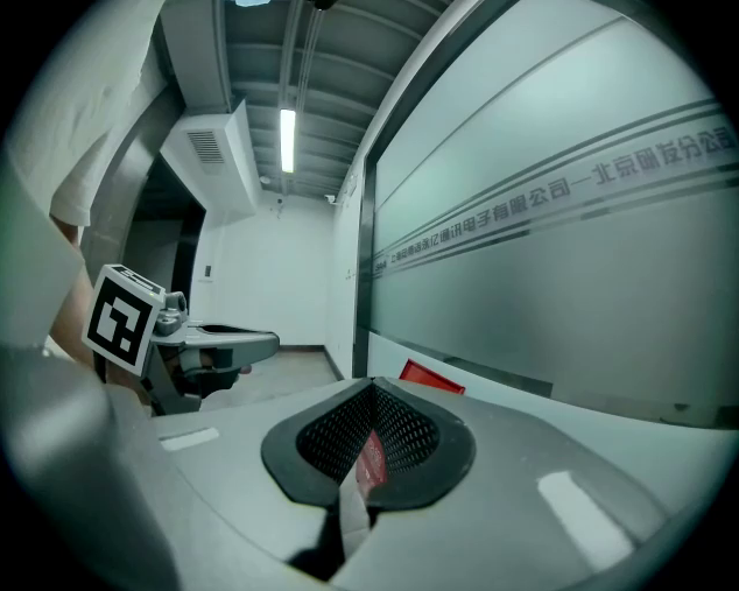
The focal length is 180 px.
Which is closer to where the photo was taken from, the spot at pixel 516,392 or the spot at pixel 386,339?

the spot at pixel 516,392

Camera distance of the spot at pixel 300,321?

343.4 cm

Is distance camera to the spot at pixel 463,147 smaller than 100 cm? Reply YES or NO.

YES

